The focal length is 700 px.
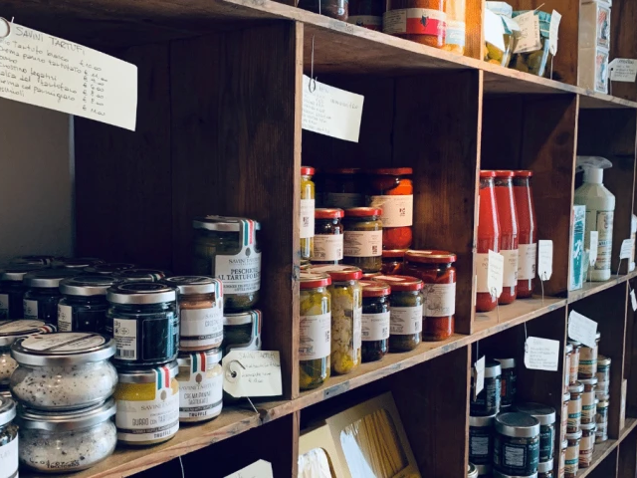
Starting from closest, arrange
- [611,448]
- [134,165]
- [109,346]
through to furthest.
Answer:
1. [109,346]
2. [134,165]
3. [611,448]

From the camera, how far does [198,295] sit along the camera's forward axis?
0.97 m

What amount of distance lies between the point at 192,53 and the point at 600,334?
6.64ft

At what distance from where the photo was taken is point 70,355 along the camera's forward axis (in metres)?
0.79

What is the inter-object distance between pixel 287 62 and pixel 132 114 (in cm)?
25

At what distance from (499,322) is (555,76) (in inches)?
30.9

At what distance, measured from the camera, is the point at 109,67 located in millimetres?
894

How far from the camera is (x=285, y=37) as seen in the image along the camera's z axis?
3.38 ft

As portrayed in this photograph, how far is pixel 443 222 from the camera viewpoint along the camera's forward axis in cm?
160

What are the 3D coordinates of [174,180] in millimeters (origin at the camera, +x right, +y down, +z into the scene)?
(-247, -100, 1206)

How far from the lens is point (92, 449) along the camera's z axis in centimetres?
81

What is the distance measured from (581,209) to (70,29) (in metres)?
1.61

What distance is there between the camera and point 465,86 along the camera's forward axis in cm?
153

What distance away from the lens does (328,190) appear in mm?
1606

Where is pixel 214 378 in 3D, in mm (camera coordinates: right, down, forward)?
(-145, 195, 980)

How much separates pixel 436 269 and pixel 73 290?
0.80m

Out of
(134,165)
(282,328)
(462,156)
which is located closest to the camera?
(282,328)

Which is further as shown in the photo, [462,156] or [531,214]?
[531,214]

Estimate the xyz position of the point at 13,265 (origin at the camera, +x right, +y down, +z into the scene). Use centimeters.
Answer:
(-51, 4, 118)

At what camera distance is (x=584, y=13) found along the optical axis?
2.22 meters

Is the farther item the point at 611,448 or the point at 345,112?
the point at 611,448

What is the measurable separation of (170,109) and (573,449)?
175 cm

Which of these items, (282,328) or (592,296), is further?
(592,296)
